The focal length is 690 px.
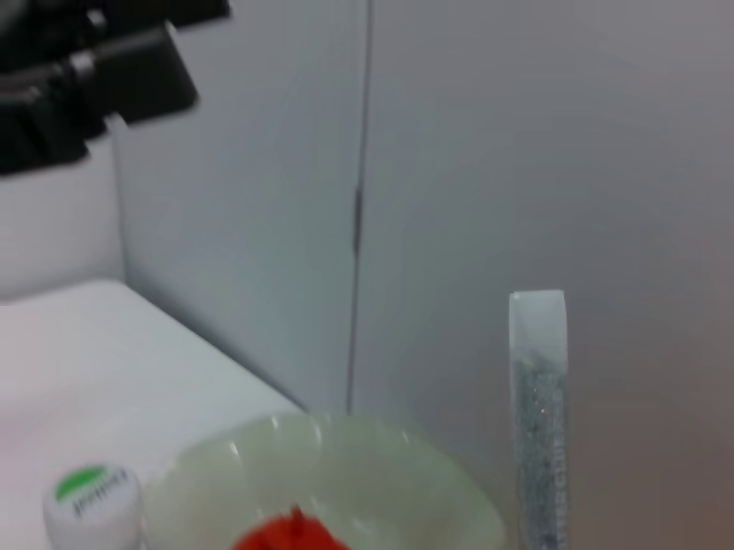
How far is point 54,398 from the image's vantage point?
0.591 meters

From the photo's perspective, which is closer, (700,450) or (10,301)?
(700,450)

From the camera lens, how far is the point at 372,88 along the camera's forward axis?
1.478ft

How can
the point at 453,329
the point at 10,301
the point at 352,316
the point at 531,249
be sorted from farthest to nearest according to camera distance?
the point at 10,301
the point at 352,316
the point at 453,329
the point at 531,249

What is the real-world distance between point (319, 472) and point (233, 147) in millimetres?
279

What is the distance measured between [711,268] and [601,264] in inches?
2.14

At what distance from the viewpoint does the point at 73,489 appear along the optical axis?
24.4 centimetres

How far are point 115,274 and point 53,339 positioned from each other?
17.0cm

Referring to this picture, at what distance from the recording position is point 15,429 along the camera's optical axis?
1.805 feet

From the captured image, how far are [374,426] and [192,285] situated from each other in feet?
0.995

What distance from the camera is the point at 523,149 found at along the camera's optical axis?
14.98 inches

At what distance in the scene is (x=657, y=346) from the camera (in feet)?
1.158

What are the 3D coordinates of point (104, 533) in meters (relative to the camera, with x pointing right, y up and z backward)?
(-0.092, -0.087, -0.238)

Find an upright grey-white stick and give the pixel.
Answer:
(538,418)

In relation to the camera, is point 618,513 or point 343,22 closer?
point 618,513

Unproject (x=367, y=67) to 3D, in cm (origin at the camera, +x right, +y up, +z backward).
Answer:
(-0.5, 13.6, -44.9)

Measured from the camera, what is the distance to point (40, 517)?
0.471m

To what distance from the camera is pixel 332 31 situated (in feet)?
1.526
